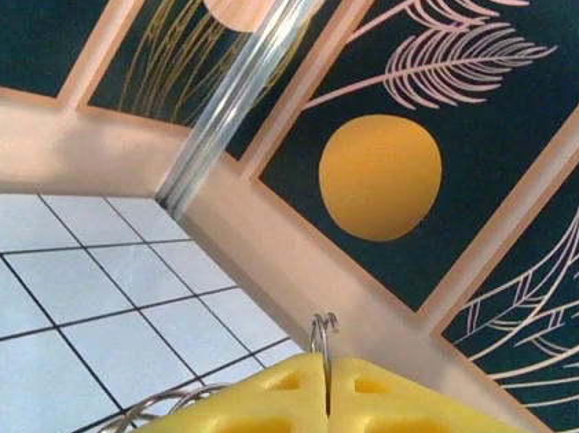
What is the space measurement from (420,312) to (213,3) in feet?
1.611

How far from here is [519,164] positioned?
0.666 meters

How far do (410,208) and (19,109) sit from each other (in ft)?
1.598

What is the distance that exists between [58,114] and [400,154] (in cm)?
43.4

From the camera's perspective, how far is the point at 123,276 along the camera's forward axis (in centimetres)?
61.4

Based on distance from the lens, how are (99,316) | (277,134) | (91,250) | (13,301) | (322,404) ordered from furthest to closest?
(277,134) > (91,250) > (99,316) > (13,301) > (322,404)

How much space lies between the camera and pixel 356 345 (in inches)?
30.24

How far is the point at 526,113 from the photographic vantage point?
661 mm

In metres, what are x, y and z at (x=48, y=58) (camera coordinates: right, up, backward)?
(-0.255, 0.169, -0.580)

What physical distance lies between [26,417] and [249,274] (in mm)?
465

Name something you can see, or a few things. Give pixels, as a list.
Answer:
- keyring [322,333]

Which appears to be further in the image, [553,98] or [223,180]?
[223,180]

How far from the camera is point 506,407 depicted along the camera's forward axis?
0.676m

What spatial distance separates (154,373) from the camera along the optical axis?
1.691 feet

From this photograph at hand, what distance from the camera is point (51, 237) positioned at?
0.599 metres

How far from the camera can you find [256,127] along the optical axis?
840mm

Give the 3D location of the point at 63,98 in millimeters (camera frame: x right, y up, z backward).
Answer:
(-258, 136, -627)

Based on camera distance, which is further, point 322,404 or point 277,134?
point 277,134
